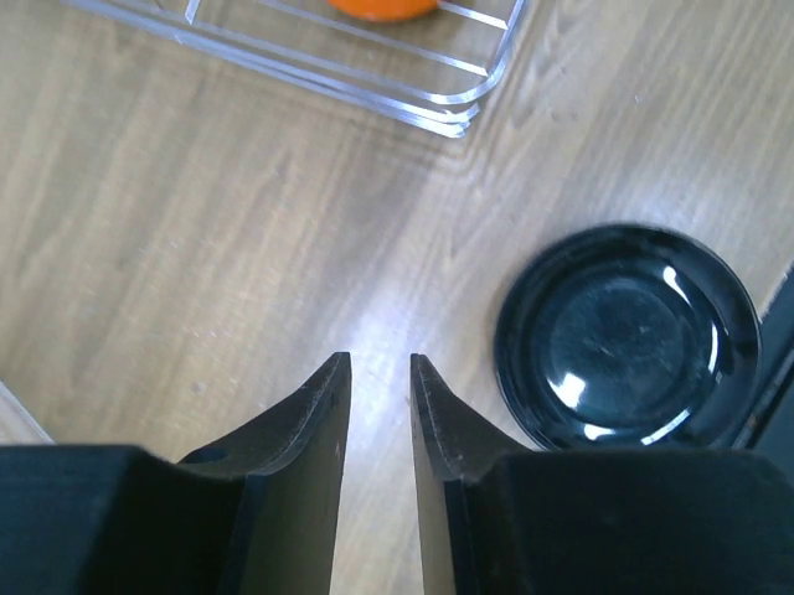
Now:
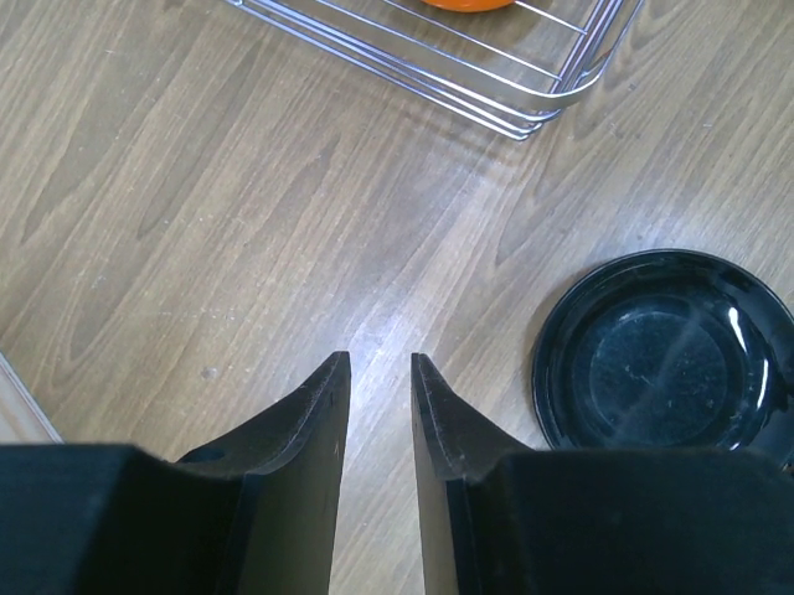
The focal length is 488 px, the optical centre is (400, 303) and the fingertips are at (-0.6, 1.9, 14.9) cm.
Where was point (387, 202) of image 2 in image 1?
[343, 209]
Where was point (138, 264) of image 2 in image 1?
[121, 293]
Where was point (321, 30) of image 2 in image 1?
[263, 56]
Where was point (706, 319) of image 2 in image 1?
[656, 286]
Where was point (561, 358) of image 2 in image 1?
[519, 337]
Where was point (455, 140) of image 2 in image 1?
[401, 141]
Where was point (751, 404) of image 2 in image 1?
[705, 363]
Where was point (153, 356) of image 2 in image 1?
[145, 377]
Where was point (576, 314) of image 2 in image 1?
[531, 294]
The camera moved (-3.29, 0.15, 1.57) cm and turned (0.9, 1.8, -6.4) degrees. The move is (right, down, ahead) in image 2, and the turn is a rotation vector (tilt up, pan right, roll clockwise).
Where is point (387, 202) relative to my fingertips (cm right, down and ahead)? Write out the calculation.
Same point in image 1: (343, 209)
Lens distortion: small
Without the rotation = (343, 209) rotated by (-0.9, -1.8, 6.4) degrees = (338, 210)
Parallax in x = 338 - 387 = -49 px
Pixels from centre = 338 - 400 = -62 px
Depth = (focal length · move right - pixels from centre · move ahead) / parallax = (488 · (-3.29) - (-62) · 1.57) / (-49) = (-1605.52 - (-97.34)) / (-49) = -1508.18 / (-49) = 30.8 cm
Right of the camera = (x - centre x) · depth / focal length = (387 - 400) · 30.8 / 488 = -0.8 cm
Down from the camera = (y - centre y) · depth / focal length = (202 - 303) · 30.8 / 488 = -6.4 cm
Offset = (right, down, depth) - fingertips = (-0.8, -6.4, 30.8) - (-0.6, 1.9, 14.9) = (-0.2, -8.3, 15.9) cm
Would closing now pinch that exact spot? no
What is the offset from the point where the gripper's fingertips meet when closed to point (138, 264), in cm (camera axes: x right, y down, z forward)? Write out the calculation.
Same point in image 1: (121, 293)
Lens distortion: small
Without the rotation = (121, 293) rotated by (-0.9, -1.8, 6.4) degrees = (103, 268)
Parallax in x = 103 - 138 = -35 px
Pixels from centre = 103 - 400 = -297 px
Depth = (focal length · move right - pixels from centre · move ahead) / parallax = (488 · (-3.29) - (-297) · 1.57) / (-35) = (-1605.52 - (-466.29)) / (-35) = -1139.23 / (-35) = 32.5 cm
Right of the camera ≈ -17.6 cm
Down from the camera ≈ -2.6 cm
Offset = (right, down, depth) - fingertips = (-17.6, -2.6, 32.5) - (-0.6, 1.9, 14.9) = (-17.0, -4.5, 17.6) cm
Would closing now pinch that exact spot? no
